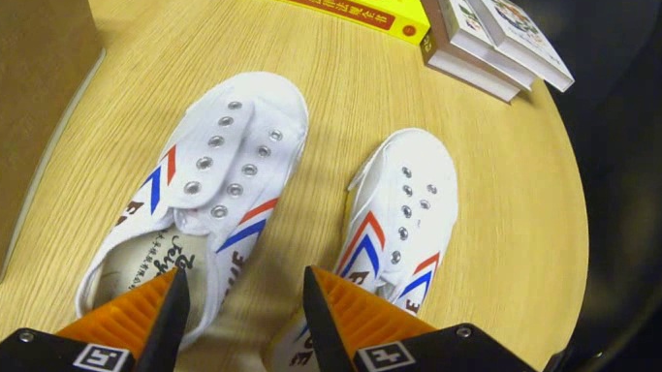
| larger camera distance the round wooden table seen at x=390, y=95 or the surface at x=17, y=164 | The round wooden table seen at x=390, y=95. |
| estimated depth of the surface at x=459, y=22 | 34.6 cm. |
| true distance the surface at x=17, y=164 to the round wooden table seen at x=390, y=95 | 34.9 cm. |
